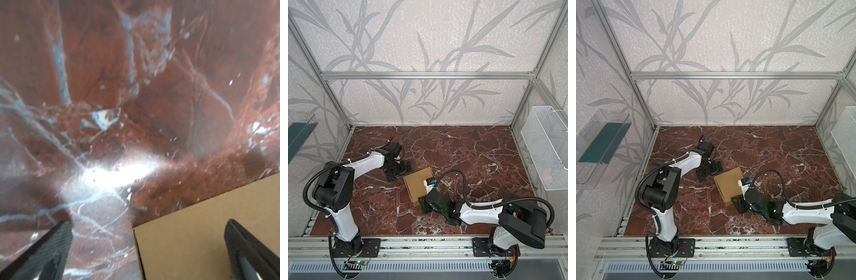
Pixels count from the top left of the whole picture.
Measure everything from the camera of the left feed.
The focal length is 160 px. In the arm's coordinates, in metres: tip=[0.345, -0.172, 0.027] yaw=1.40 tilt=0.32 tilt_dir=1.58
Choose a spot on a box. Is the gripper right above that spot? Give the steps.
Box: pixel (215, 230)
Going straight down, the gripper lands at: (138, 206)
Offset right in the image ≈ 0.048 m
Offset up in the image ≈ -0.013 m
Image right, in the arm's axes = (cos(yaw), sin(yaw)) = (cos(1.40), sin(1.40)) = (0.170, 0.985)
Image up, in the arm's axes = (-sin(yaw), cos(yaw)) = (-0.985, 0.170)
Move = offset right * image right + offset up * image up = 0.048 * (0.170, 0.985) + (-0.013) * (-0.985, 0.170) = (0.021, 0.045) m
New position = tip + move = (0.345, -0.172) + (0.021, 0.045) = (0.366, -0.127) m
Distance to move = sqrt(0.021^2 + 0.045^2) = 0.050 m
Lined up (within 0.02 m)? 0.050 >= 0.02, so no
